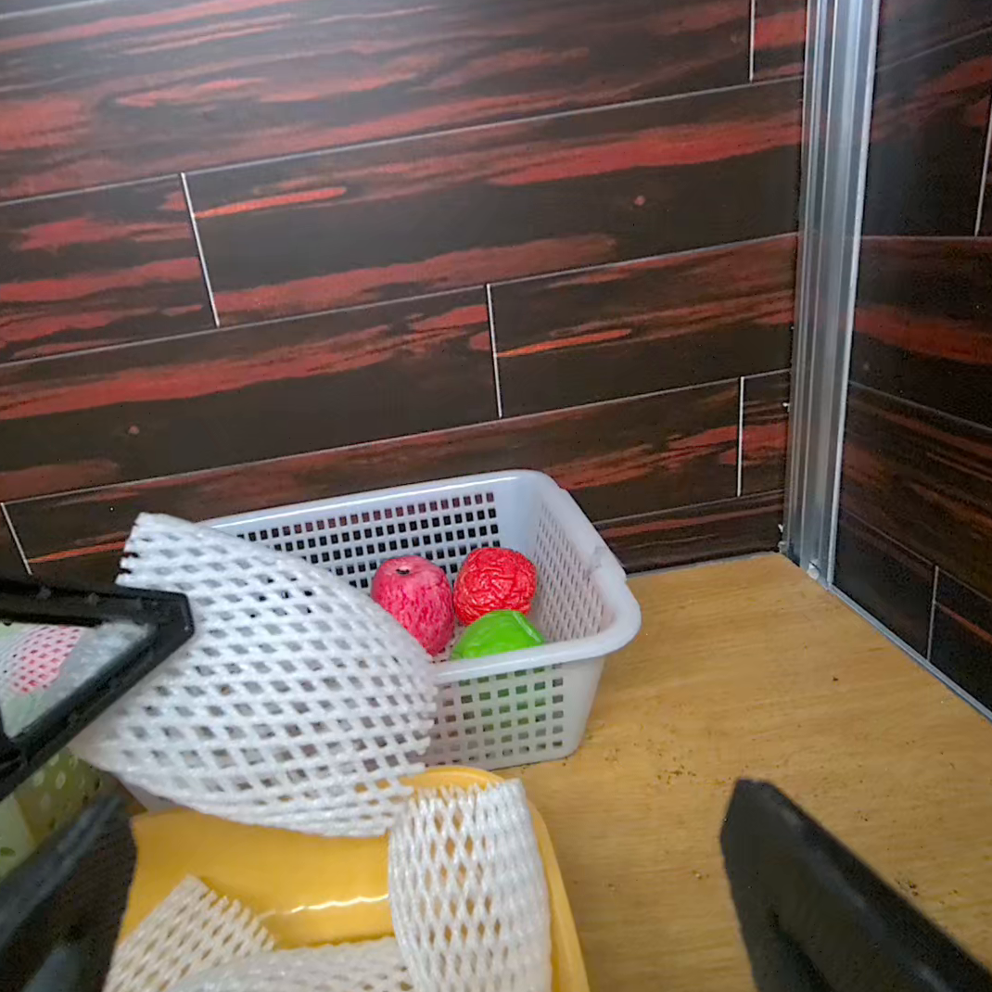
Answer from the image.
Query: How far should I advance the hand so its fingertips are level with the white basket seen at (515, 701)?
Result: 20 centimeters
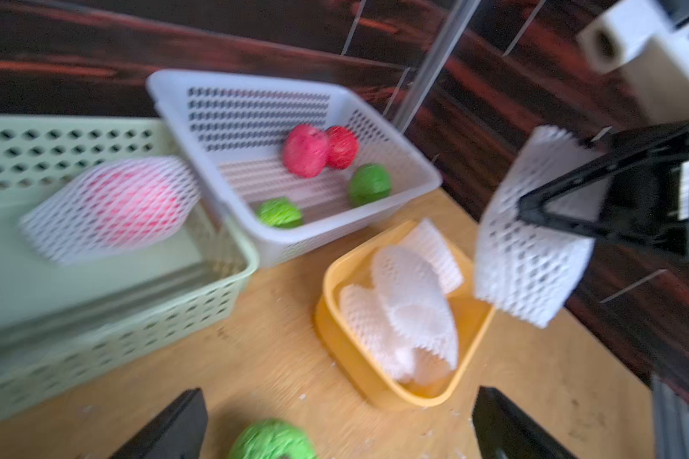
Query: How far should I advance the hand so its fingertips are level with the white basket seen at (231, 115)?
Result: 37 centimeters
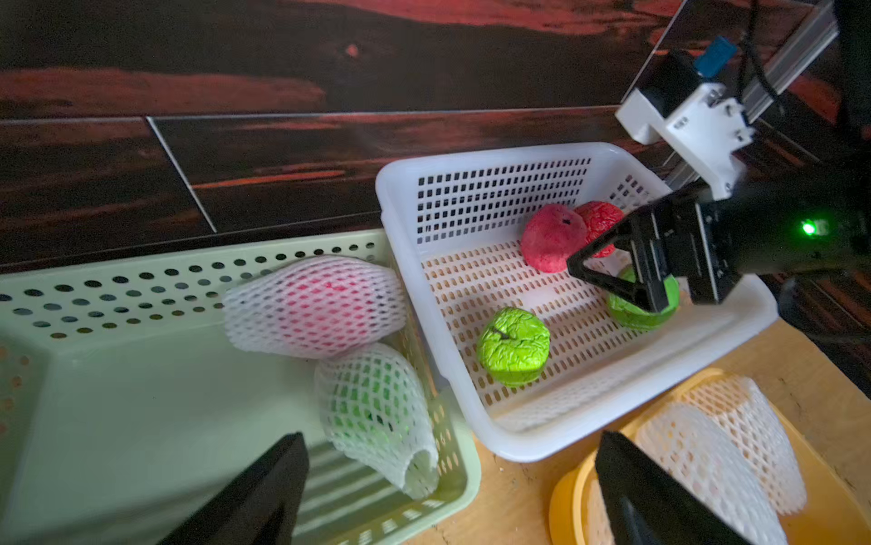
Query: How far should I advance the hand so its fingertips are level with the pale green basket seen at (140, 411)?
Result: 10 centimeters
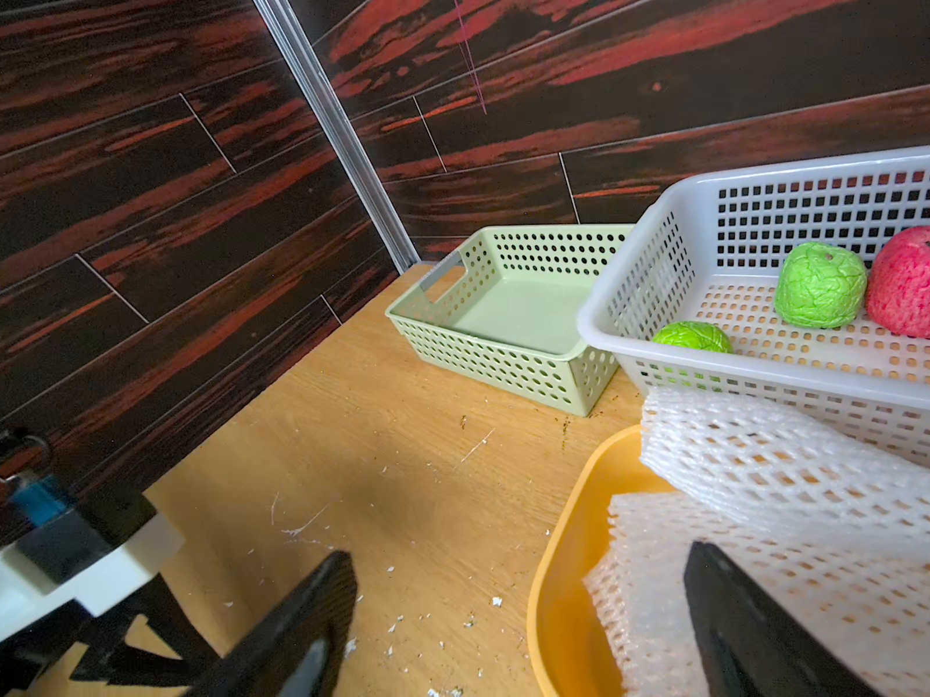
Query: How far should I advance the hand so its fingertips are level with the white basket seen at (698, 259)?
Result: 37 centimeters
